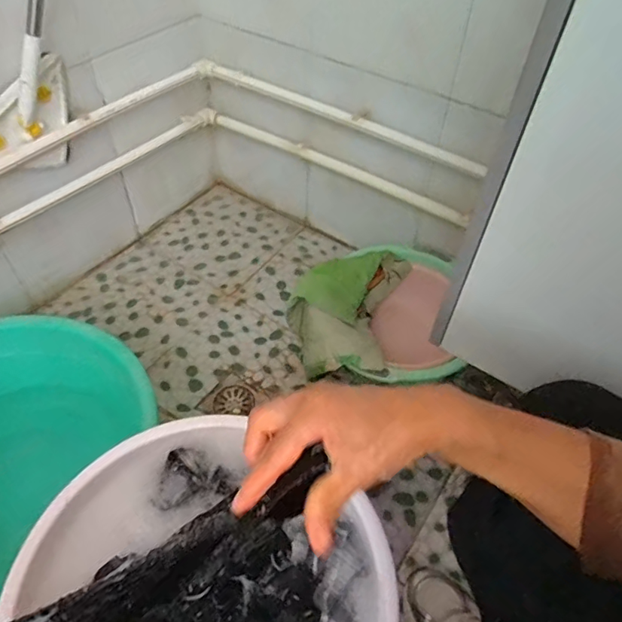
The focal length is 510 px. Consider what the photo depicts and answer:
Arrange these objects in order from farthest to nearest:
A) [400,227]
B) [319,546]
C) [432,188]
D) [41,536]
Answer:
1. [400,227]
2. [432,188]
3. [41,536]
4. [319,546]

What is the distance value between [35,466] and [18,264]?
41.0 centimetres

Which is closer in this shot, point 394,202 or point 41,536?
point 41,536

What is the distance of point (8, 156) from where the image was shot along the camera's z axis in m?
0.863

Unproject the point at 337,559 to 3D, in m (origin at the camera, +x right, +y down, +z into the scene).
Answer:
(0.025, 0.233, 0.474)

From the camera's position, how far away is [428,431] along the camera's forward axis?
0.342 m

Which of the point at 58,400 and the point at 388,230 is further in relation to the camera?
the point at 388,230

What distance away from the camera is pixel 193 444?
0.551 metres

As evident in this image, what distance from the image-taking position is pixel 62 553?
1.567ft

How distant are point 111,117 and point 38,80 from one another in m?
0.162

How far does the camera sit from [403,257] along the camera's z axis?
1074mm

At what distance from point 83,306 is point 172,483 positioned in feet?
2.302

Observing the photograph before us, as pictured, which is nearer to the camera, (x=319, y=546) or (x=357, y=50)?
(x=319, y=546)

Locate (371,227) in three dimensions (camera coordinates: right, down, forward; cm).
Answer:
(14.3, -19.6, 119.4)

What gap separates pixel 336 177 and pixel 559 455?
3.033 ft

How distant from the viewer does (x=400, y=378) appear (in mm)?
891

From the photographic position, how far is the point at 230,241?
129.3cm

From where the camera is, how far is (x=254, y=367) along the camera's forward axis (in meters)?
1.038

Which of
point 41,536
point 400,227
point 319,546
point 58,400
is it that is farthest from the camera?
point 400,227

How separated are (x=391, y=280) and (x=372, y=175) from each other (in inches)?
8.95

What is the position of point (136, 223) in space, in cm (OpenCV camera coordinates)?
(-43.4, -21.9, 126.3)

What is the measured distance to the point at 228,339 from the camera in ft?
3.567

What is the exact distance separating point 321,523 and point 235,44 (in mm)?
1116
